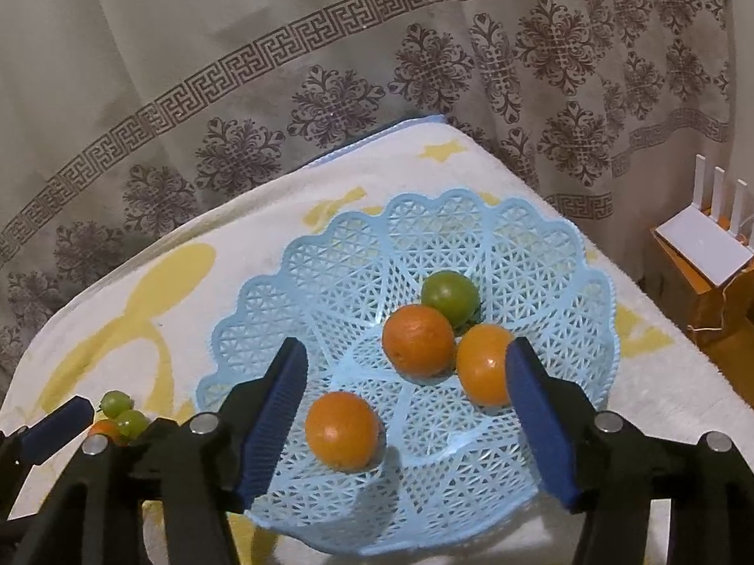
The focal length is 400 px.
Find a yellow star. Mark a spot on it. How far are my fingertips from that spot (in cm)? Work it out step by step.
Where the fingertips would meet: pixel (405, 355), depth ≈ 12.9 cm
Yellow star: pixel (437, 150), depth ≈ 40.7 cm
Forward = object depth - fingertip depth = 40.7 - 12.9 = 27.8 cm
Right of the fingertips ≈ 3.6 cm
Down from the fingertips ≈ -13.7 cm
Distance = √(forward² + right² + down²) = √(27.8² + 3.6² + (-13.7)²) = 31.2 cm
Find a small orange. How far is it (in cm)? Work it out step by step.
Location: (415, 334)
Edge pixels: (382, 340), (454, 340)
Size in pixels = 454 - 382 = 72 px
Actual size ≈ 3.8 cm
Distance = focal length · actual size / size in pixels = 400 · 3.8 / 72 = 21.1 cm
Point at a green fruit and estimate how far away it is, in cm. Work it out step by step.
Location: (448, 292)
Edge pixels: (427, 277), (474, 313)
Size in pixels = √((474 - 427)² + (313 - 277)²) = 59 px
Actual size ≈ 3.4 cm
Distance = focal length · actual size / size in pixels = 400 · 3.4 / 59 = 23.1 cm
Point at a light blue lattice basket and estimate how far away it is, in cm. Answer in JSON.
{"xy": [455, 467], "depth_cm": 16.5}
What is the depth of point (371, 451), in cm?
17.7
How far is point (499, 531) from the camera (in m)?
0.136
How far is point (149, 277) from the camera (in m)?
0.449
